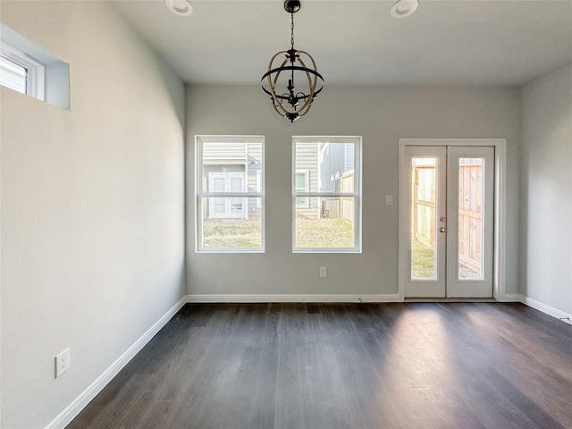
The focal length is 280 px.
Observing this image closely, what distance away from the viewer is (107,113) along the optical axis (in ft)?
6.86

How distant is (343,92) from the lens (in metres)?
3.66

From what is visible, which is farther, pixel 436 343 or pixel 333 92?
pixel 333 92

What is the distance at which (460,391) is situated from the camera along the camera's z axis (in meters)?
1.98

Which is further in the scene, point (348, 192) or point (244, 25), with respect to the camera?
point (348, 192)

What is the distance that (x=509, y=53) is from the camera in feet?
9.35

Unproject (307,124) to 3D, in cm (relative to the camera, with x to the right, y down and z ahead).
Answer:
(29, -118, 367)

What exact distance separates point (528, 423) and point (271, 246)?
9.08ft

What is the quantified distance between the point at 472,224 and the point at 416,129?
4.94 ft

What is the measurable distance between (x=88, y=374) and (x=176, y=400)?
61cm

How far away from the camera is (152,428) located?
1.66 metres

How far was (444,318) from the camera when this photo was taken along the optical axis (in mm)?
3236

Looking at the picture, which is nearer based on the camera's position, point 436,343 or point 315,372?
point 315,372

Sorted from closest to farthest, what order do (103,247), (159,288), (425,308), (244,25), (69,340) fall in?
(69,340) → (103,247) → (244,25) → (159,288) → (425,308)

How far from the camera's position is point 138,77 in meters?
2.52

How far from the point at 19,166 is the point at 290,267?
2.89 m

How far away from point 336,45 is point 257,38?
0.76 metres

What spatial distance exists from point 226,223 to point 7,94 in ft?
8.72

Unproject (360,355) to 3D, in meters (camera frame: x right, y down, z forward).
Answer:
(0.65, 1.23, 2.44)

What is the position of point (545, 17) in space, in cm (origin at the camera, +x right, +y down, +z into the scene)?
(214, -162, 231)

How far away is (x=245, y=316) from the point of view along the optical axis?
3271 millimetres

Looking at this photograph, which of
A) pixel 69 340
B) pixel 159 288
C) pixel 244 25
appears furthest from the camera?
pixel 159 288

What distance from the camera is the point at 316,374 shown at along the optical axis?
85.7 inches
